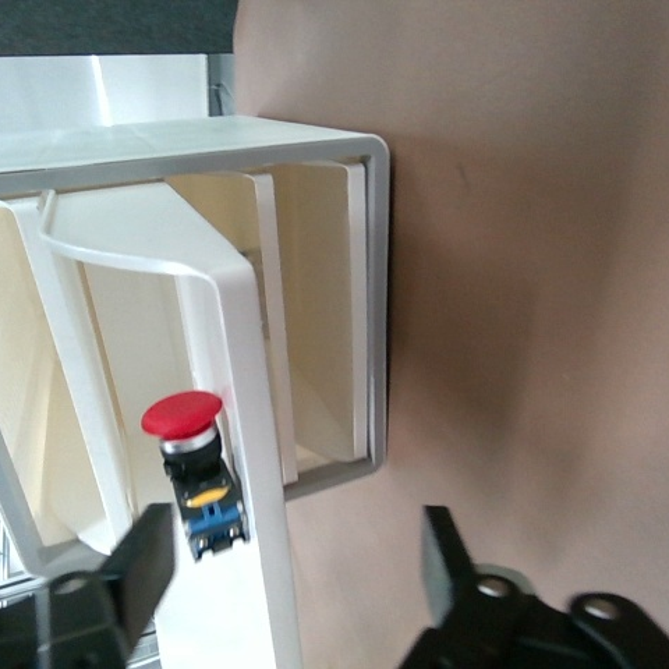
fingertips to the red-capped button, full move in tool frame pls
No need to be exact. 0.06 metres left; 0.02 metres up; 0.10 metres forward.
